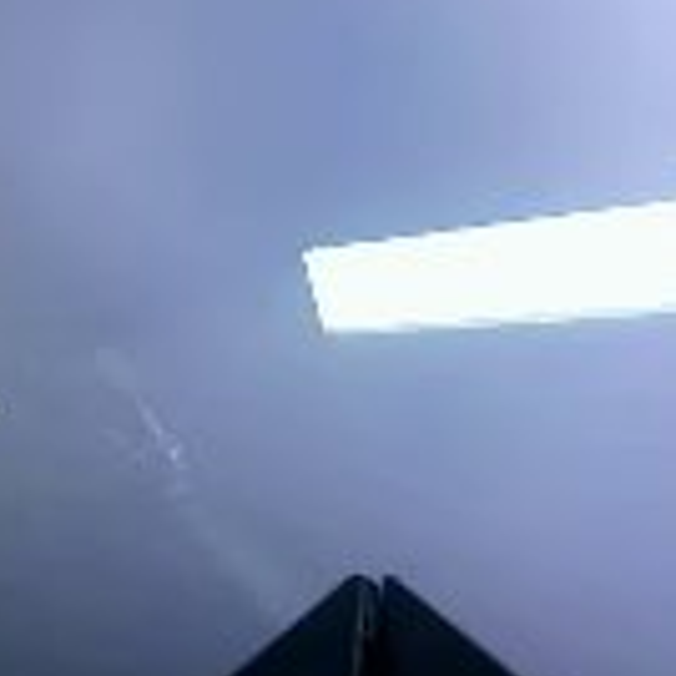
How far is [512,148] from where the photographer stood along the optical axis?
30.9 centimetres

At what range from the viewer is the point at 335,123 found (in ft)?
1.110

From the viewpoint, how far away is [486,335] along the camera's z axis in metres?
0.329

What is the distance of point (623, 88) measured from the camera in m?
0.289

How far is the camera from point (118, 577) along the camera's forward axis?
454mm

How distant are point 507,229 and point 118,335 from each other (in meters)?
0.159

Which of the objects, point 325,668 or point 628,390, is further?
point 628,390

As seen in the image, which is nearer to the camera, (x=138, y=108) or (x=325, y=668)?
(x=325, y=668)

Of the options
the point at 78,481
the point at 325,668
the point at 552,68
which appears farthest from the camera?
the point at 78,481

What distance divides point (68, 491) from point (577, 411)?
0.733 ft

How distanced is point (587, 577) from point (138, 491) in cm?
17.8

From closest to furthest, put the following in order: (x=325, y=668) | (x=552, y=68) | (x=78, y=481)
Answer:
1. (x=325, y=668)
2. (x=552, y=68)
3. (x=78, y=481)

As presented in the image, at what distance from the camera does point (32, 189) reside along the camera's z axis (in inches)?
16.38

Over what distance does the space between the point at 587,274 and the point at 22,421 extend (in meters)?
0.248

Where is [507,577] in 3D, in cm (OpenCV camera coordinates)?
(5.2, 7.3, 34.8)

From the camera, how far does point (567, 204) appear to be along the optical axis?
1.000ft

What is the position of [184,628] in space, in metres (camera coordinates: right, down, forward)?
(-0.060, 0.112, 0.441)

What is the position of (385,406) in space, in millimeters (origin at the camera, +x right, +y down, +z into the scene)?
(15, 21, 356)

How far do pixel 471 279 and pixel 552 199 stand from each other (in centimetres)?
3.4

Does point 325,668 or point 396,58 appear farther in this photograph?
point 396,58

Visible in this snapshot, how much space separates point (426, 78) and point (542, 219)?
4.9 centimetres

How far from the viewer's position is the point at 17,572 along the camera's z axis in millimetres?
492

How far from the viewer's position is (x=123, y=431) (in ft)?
1.399
